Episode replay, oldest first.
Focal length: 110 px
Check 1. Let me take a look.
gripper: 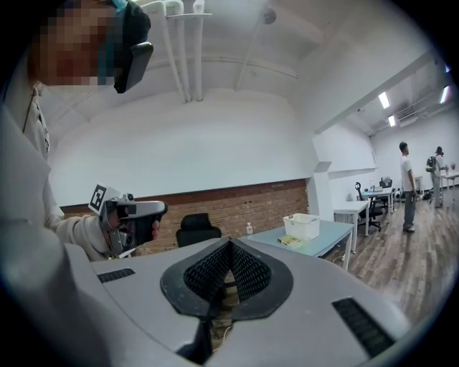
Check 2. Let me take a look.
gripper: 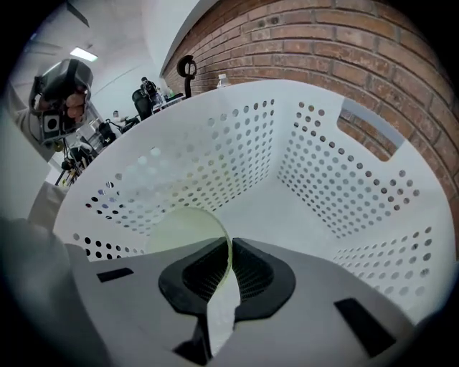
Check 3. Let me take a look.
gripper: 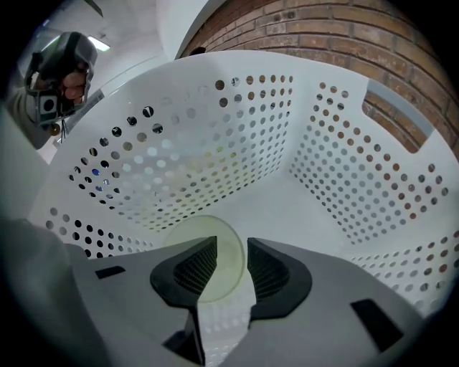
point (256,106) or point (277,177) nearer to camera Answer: Point (256,106)
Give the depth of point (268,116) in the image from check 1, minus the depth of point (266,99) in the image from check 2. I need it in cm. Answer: 141.7cm
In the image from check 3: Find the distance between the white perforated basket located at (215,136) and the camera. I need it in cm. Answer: ~10.8cm
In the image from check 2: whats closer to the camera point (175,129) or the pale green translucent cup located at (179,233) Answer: Point (175,129)
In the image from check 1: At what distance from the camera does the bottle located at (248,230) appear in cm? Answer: ~117.9cm
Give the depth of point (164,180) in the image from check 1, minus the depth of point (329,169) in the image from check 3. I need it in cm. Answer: 100.3cm
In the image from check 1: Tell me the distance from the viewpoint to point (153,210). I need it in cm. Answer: ~18.2cm
